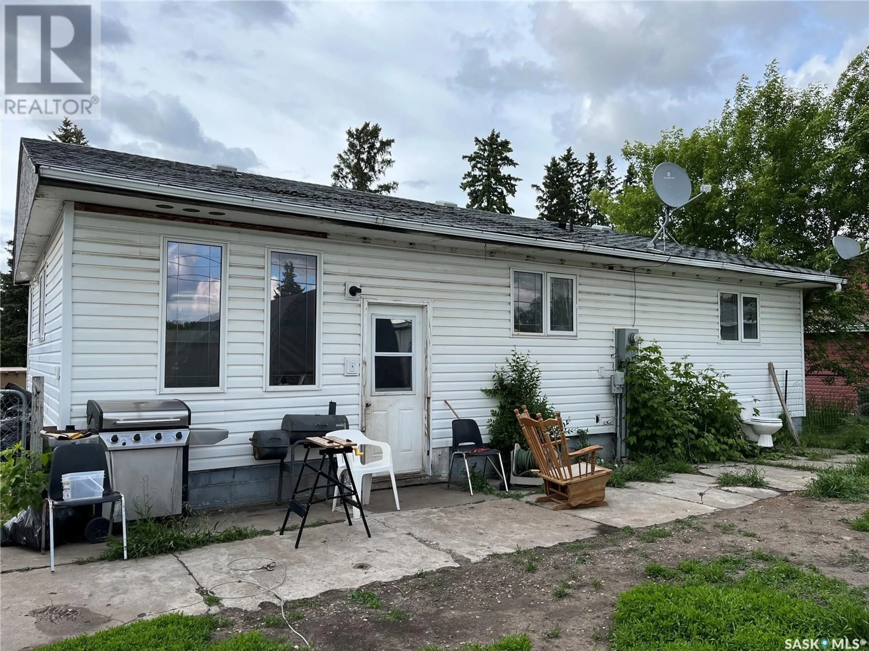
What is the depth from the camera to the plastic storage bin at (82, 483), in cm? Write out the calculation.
Edges: (62, 487), (103, 484)
True size across the line of sight ~ 31.4 cm
Apparent size = sqrt((103 - 62)**2 + (487 - 484)**2) = 41 px
Focal length ~ 580 px
Distance from the camera = focal length * true size / apparent size = 580 * 31.4 / 41 = 444.2 cm
